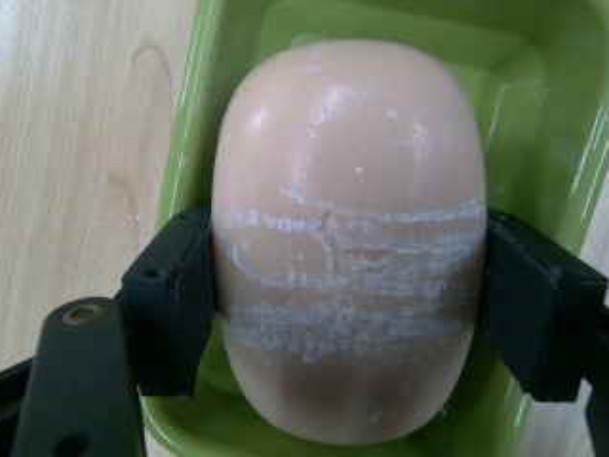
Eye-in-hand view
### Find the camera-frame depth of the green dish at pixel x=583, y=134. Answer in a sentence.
The distance from the camera to the green dish at pixel x=583, y=134 is 86 millimeters.

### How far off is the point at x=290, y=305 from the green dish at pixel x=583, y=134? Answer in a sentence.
In the real scene, the green dish at pixel x=583, y=134 and the point at x=290, y=305 are separated by 71 millimeters, point to point.

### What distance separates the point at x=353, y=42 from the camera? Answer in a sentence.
In this image, the depth of the point at x=353, y=42 is roughly 72 millimeters.

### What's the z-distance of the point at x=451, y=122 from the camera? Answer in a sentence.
The point at x=451, y=122 sits 70 millimeters from the camera.

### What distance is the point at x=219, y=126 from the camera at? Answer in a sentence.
The camera sees the point at x=219, y=126 at a depth of 95 millimeters.

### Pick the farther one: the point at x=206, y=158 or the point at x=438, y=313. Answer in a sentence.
As for the point at x=206, y=158 and the point at x=438, y=313, the farther away is the point at x=206, y=158.

